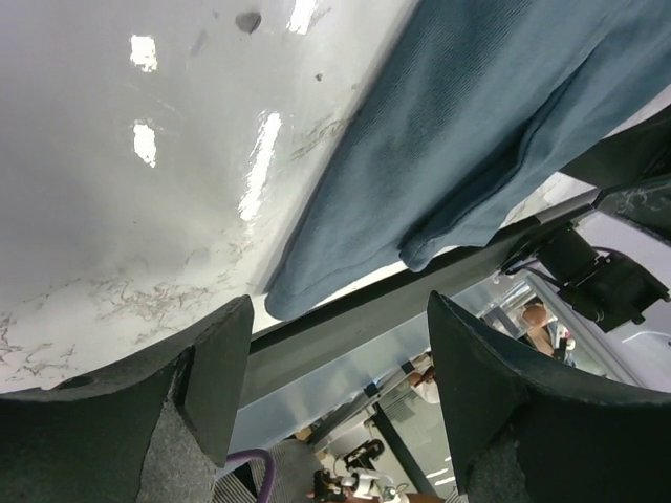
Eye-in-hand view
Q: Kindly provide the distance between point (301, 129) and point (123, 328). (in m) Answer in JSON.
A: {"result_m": 0.103}
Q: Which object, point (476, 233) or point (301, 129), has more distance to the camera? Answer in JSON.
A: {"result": "point (476, 233)"}
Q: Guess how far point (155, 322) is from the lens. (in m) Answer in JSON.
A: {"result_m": 0.167}
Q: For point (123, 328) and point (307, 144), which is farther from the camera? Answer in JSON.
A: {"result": "point (123, 328)"}
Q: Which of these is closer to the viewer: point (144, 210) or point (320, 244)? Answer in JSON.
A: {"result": "point (144, 210)"}
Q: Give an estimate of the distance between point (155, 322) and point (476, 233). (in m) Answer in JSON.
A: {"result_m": 0.225}
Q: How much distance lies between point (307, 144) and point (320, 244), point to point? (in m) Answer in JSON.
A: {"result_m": 0.051}
